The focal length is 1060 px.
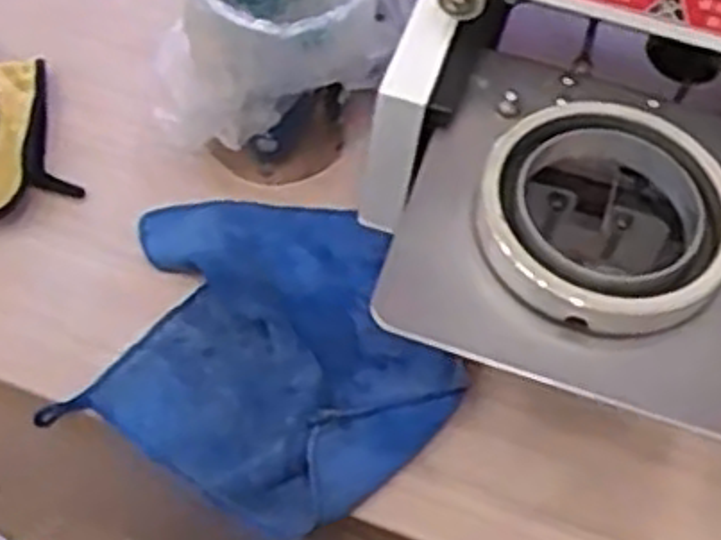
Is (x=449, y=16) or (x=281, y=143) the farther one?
(x=281, y=143)

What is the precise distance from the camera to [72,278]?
2.184 ft

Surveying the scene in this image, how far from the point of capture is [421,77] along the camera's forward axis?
1.940ft

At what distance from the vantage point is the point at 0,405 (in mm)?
634

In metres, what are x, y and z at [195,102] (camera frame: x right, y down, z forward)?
(-0.104, -0.106, 0.659)

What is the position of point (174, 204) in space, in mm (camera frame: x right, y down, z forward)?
(-125, -44, 707)

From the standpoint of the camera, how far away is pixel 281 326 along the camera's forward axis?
0.635 metres

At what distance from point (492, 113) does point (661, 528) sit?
0.834 feet

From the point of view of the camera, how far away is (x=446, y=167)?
1.753ft

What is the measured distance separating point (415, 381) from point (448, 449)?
4.6 centimetres

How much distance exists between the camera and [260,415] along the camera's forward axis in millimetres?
618

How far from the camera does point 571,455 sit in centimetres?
63.0

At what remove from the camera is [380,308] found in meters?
0.485

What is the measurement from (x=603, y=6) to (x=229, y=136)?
0.826 feet

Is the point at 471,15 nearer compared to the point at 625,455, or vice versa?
the point at 471,15

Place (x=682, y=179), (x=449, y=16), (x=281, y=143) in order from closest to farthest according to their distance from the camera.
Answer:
1. (x=682, y=179)
2. (x=449, y=16)
3. (x=281, y=143)

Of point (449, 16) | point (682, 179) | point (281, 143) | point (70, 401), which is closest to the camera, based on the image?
point (682, 179)

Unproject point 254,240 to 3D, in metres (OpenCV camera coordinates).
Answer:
(-0.069, -0.019, 0.684)

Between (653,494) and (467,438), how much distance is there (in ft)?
0.358

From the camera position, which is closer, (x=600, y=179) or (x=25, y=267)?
(x=600, y=179)

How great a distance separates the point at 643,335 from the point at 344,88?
0.266 m

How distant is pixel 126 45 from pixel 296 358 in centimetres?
29.6

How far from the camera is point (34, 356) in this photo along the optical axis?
641 mm
